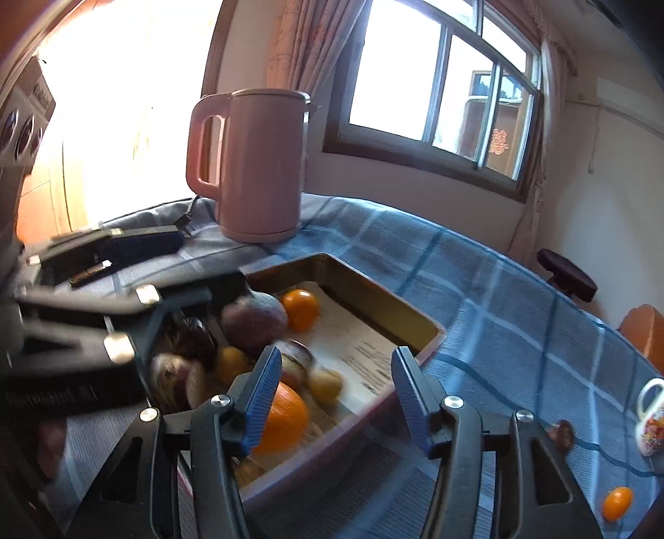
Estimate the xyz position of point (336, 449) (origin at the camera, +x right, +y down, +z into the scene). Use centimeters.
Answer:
(0.1, 8.6, 11.5)

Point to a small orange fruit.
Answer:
(617,502)

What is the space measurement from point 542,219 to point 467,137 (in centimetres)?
116.6

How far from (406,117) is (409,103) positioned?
0.08m

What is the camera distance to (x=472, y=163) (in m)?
1.40

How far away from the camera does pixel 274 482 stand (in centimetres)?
8.1

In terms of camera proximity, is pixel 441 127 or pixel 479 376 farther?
pixel 441 127

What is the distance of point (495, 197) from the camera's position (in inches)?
60.27

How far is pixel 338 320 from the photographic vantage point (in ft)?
0.80

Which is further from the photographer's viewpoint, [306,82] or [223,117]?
[306,82]

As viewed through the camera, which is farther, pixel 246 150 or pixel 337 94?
pixel 337 94

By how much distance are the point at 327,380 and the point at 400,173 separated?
1271mm

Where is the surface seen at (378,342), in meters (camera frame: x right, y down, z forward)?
(0.039, 0.051, 0.225)

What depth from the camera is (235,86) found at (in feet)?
2.34

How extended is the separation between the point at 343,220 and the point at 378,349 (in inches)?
9.76

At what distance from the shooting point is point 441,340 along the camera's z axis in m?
0.17

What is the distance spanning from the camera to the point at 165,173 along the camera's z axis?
0.85 metres

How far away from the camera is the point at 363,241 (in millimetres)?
368
